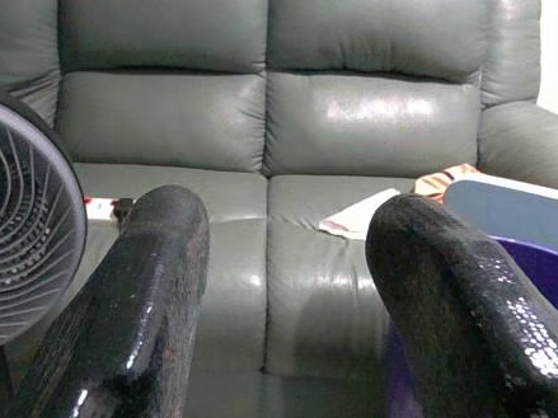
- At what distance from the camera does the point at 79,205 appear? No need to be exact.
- 47 centimetres
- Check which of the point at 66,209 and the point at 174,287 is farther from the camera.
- The point at 66,209
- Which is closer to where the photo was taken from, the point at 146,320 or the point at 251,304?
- The point at 146,320
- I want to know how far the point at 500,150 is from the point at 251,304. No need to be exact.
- 73 centimetres
